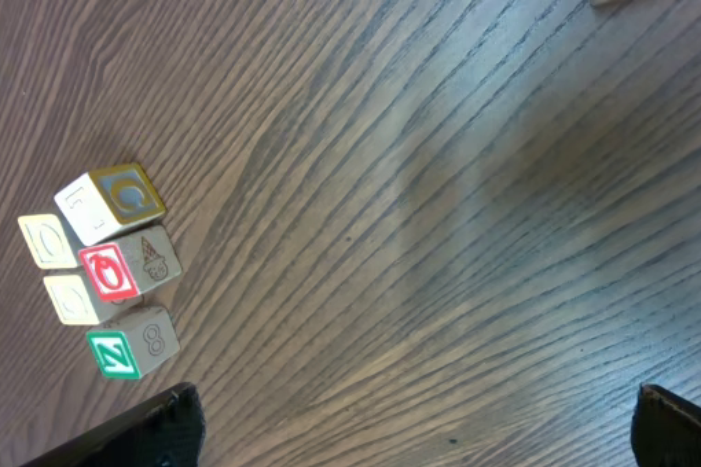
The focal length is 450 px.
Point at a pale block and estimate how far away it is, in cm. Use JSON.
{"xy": [134, 342], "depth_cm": 24.9}
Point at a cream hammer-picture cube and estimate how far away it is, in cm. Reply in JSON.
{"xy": [109, 201], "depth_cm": 21.3}
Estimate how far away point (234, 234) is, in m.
0.232
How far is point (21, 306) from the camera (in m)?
0.308
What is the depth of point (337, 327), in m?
0.233
